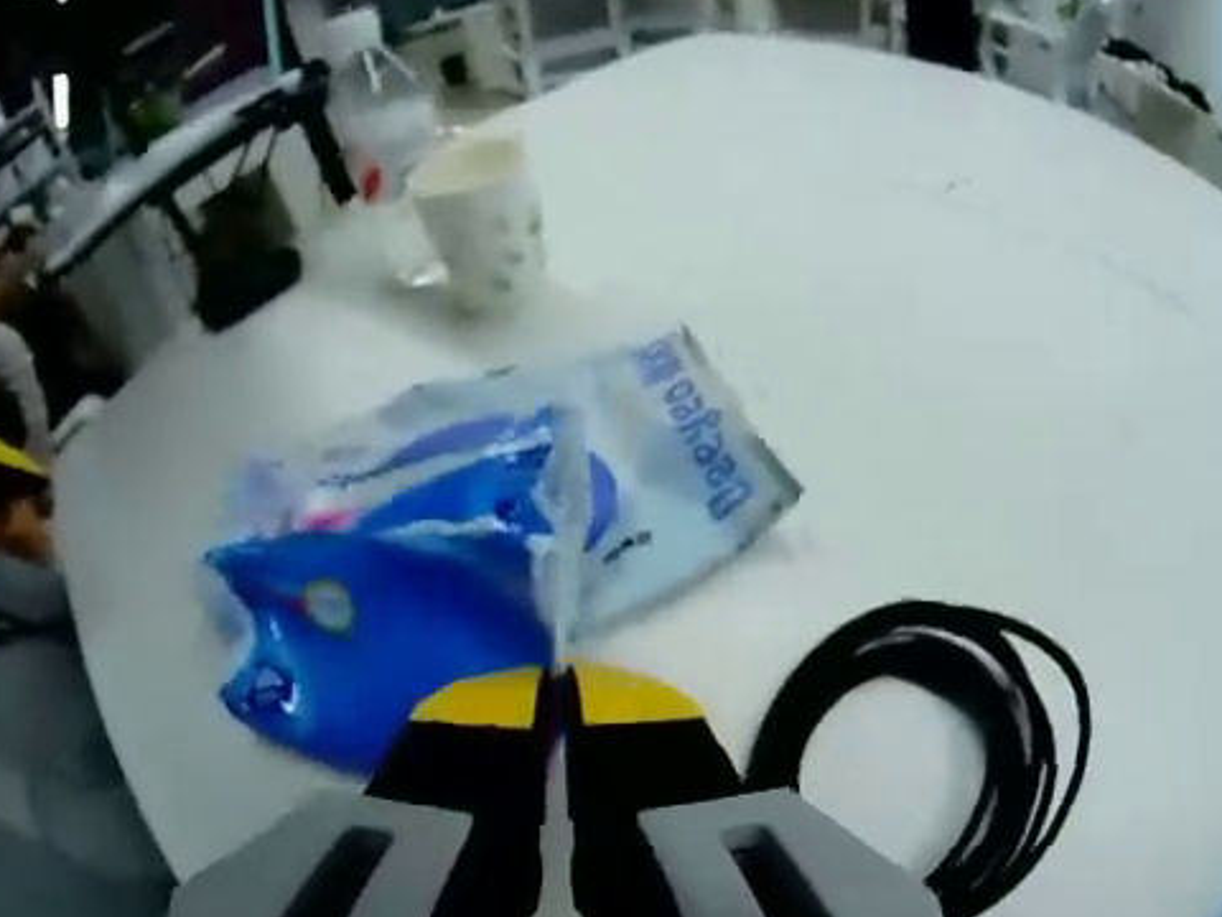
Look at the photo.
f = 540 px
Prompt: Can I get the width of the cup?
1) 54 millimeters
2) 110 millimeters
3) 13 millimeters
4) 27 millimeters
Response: 1

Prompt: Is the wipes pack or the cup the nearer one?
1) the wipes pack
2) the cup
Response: 1

